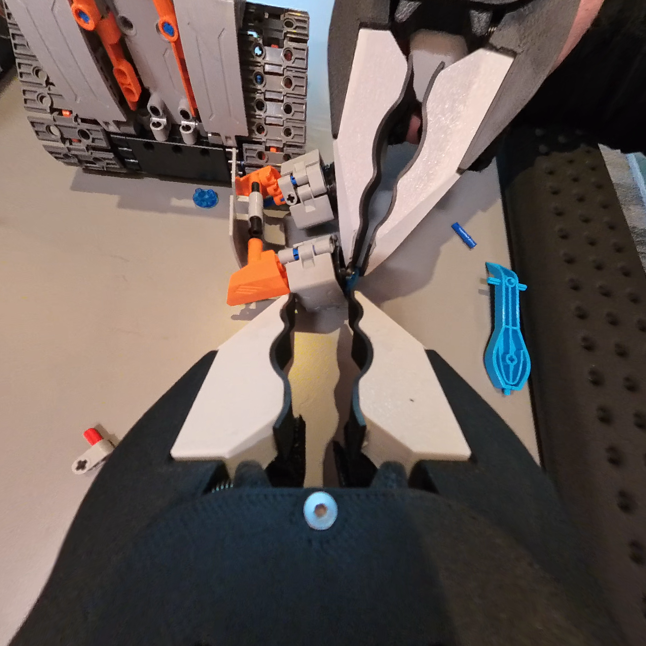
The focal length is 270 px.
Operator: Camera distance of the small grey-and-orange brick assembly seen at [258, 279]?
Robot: 13.8 centimetres
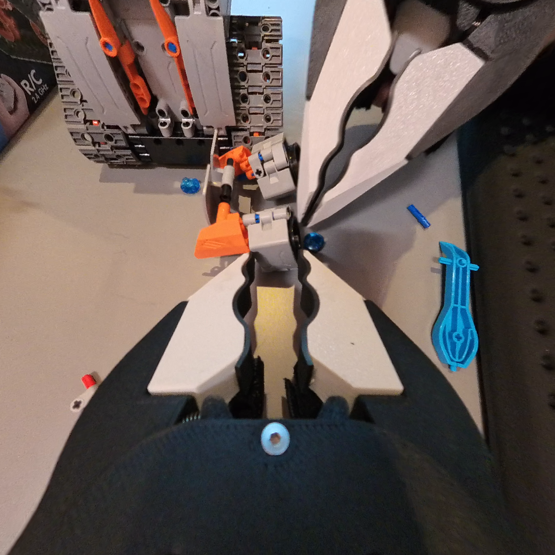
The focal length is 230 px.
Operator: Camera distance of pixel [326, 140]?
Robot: 12.2 centimetres
